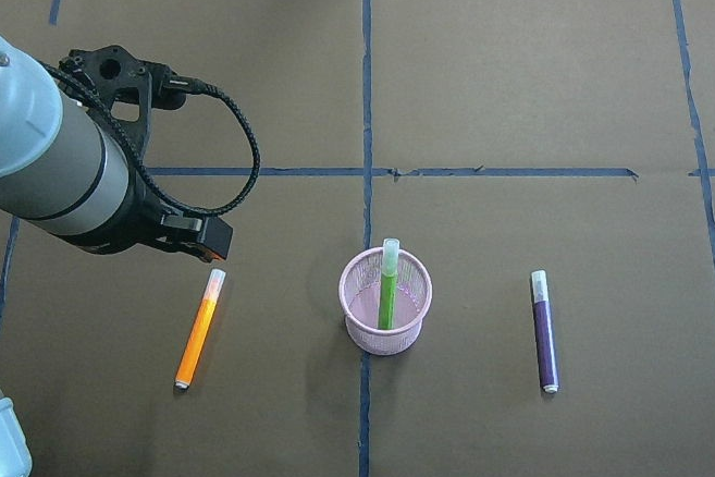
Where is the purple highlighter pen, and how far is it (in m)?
(540, 280), 0.852 m
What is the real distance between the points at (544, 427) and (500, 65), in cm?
44.7
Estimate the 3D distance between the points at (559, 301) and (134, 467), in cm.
48.4
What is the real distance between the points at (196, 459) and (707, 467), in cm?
52.7
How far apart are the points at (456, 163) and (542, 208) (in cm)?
11.3
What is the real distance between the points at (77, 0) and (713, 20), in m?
0.815
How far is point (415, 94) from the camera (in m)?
0.939
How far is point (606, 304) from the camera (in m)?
0.845
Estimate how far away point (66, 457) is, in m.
0.781
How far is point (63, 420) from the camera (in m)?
0.792
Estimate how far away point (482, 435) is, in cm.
79.1
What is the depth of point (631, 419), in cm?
79.7
